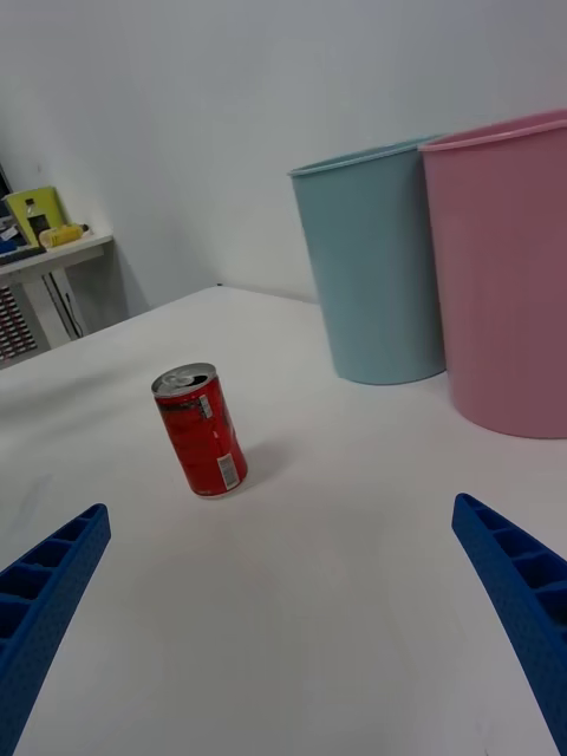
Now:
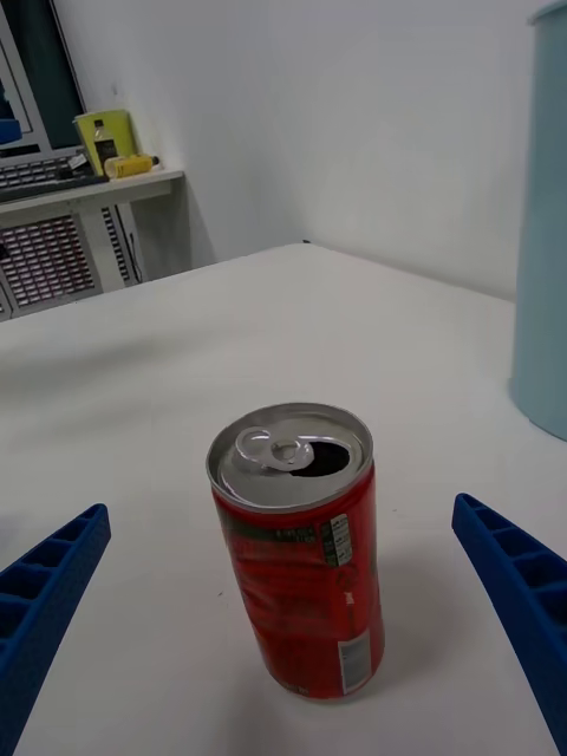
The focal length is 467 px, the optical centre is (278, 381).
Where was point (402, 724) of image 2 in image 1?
[253, 496]
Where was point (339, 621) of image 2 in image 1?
[214, 447]
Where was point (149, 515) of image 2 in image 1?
[126, 457]
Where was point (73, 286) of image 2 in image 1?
[14, 350]
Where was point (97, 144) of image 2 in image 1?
[30, 220]
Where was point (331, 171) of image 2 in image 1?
[227, 232]
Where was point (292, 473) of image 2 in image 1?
[185, 385]
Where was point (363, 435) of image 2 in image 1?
[213, 369]
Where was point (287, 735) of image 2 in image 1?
[204, 511]
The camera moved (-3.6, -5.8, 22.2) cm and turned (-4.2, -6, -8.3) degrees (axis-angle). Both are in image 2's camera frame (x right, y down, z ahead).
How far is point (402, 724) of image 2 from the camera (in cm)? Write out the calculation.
Same point in image 1: (253, 496)
Lens distortion: too large to triangulate
Depth ≈ 16.4 cm
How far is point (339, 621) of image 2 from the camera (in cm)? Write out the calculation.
Same point in image 1: (214, 447)
Lens distortion: small
With the camera's turn undone = (214, 447) rotated by (4.2, 6, 8.3) degrees = (257, 406)
Disparity in y = 406 - 621 = -215 px
Pixels from centre = 406 - 381 = 25 px
Depth = (focal length × move down - pixels from centre × move ahead) / disparity = (467 × (-5.8) - 25 × 22.2) / (-215) = (-2708.6 - 555) / (-215) = -3263.6 / (-215) = 15.2 cm
